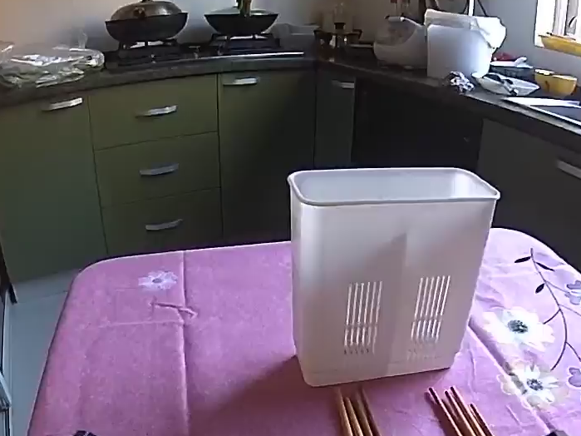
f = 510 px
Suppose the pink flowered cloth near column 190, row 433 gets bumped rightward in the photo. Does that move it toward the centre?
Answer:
Yes
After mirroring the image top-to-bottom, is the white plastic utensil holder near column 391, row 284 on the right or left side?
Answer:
Right
